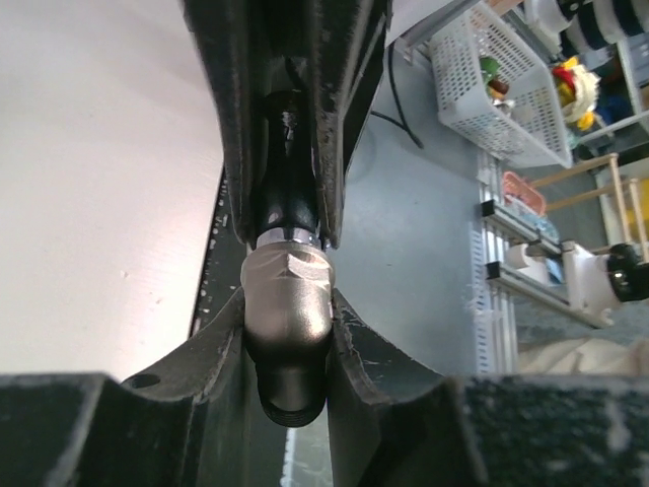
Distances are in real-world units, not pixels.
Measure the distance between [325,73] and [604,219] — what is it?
4.488 meters

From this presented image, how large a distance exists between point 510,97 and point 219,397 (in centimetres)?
109.4

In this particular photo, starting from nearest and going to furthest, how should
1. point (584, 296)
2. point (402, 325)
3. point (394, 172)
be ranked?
point (402, 325) → point (394, 172) → point (584, 296)

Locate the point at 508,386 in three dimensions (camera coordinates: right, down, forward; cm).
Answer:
(1.4, 1.1, 3.5)

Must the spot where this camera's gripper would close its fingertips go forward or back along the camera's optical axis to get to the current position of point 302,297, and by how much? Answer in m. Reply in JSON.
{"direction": "back", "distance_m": 0.042}

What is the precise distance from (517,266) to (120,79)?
28.77 inches

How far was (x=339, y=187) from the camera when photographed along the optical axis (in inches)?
5.15

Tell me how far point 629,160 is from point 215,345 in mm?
4637

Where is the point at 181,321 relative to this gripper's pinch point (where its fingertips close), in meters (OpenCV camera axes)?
(-0.123, 0.055, 0.252)

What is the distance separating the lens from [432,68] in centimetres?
84.8

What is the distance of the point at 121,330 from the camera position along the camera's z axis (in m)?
0.363

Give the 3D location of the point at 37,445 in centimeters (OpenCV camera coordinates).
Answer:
(-2.1, 1.5, 3.0)

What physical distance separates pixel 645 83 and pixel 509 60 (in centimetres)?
370.8

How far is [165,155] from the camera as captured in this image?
1.423 ft

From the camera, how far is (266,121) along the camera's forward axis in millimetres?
139

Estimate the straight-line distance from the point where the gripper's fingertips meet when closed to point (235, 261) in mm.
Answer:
316

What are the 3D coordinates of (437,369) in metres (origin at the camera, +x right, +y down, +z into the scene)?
(0.158, 0.178, 0.625)

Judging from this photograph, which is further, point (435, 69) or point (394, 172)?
point (435, 69)

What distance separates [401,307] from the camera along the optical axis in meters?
0.609

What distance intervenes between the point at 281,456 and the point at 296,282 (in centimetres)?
38.0

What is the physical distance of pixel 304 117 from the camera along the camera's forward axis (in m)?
0.142

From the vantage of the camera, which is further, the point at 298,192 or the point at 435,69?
the point at 435,69

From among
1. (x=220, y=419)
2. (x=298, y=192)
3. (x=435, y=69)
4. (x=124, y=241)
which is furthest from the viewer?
(x=435, y=69)

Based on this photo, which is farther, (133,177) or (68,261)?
(133,177)

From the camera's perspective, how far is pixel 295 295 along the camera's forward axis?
10.6cm

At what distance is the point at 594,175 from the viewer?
3.958 m

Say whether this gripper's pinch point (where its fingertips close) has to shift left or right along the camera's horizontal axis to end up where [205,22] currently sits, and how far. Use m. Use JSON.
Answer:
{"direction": "left", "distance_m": 0.020}
